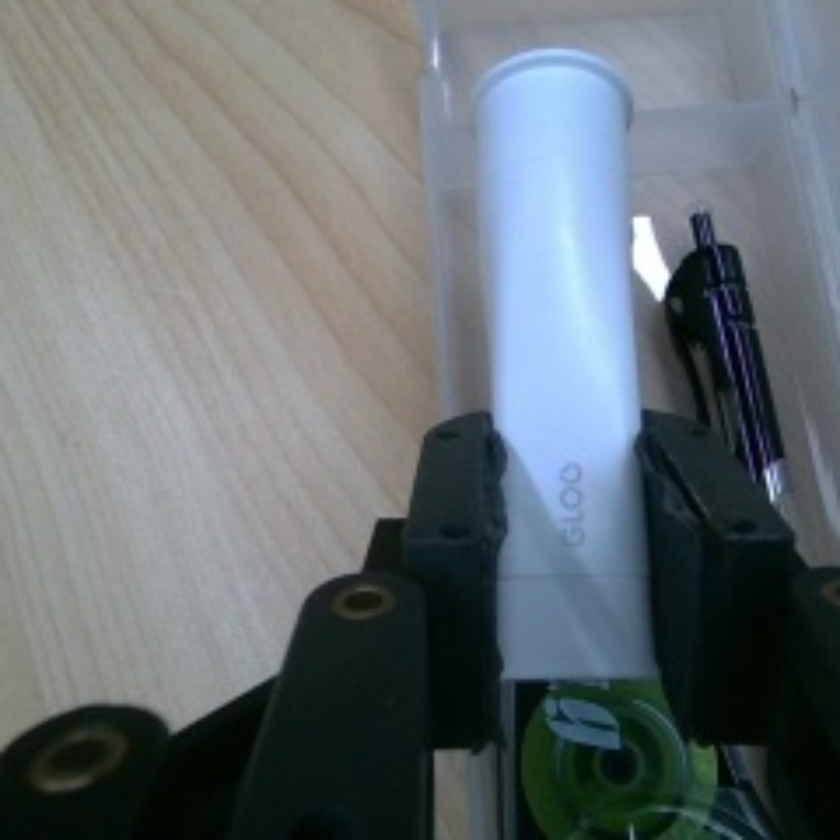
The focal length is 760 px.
Estimate the distance between the camera and the white tube near [551, 103]. Measure in inches. Answer in JSON. Answer: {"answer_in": 4.6}
Jaw opening for the white tube near [551, 103] (inches)? Answer in JSON. Answer: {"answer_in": 0.8}
